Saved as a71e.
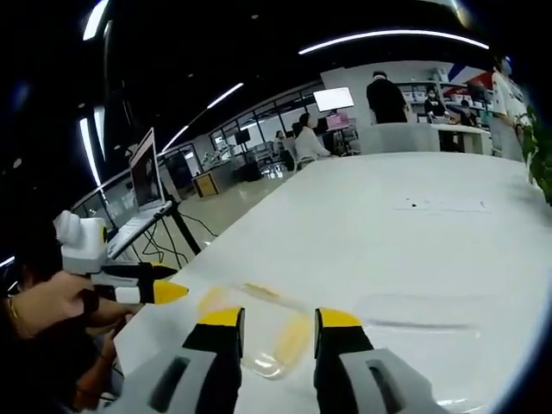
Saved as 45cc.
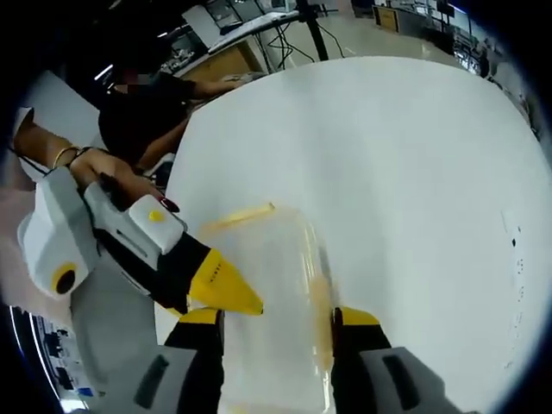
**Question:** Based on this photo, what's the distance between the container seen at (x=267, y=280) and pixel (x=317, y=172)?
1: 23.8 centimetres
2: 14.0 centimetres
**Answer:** 2

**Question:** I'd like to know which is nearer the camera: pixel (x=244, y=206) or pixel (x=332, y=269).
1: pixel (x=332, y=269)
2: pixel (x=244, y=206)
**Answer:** 1

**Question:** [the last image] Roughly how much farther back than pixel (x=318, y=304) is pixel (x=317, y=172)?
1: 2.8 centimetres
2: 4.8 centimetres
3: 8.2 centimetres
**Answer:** 2

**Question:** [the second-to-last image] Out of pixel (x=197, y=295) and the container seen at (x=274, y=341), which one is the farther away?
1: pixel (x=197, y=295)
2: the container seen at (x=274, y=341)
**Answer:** 1

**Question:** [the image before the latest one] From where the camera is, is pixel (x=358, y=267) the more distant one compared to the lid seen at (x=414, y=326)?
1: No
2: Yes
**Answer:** 2

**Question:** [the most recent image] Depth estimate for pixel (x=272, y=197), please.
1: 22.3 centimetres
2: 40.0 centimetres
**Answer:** 1

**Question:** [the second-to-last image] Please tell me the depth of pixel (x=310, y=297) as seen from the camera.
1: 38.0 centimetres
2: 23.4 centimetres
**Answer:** 2

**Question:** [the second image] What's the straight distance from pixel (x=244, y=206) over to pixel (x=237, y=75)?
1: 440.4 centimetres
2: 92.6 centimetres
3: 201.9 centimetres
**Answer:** 2

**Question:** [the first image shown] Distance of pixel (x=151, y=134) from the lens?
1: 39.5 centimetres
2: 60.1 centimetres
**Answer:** 1

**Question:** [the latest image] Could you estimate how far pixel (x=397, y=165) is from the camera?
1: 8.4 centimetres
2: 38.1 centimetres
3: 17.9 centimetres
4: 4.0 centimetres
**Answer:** 3

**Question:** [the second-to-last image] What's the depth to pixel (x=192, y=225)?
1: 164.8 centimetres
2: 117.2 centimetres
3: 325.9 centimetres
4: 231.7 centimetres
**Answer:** 3

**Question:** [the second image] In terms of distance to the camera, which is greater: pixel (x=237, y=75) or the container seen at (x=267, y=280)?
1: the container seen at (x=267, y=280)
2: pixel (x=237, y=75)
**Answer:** 2

